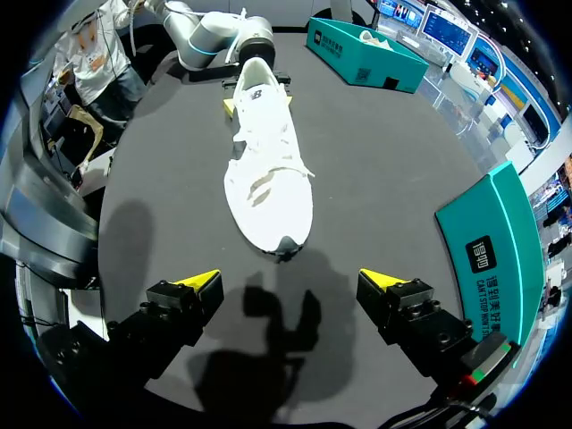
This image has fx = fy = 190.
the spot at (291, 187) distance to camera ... 19.7 centimetres.
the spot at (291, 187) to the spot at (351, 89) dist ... 40.5 centimetres.
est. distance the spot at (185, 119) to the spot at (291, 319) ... 41.6 centimetres.
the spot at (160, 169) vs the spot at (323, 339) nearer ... The spot at (323, 339).
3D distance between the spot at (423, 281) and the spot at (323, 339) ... 17.9 centimetres.
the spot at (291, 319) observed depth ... 20.1 centimetres.
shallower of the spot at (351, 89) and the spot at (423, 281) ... The spot at (423, 281).
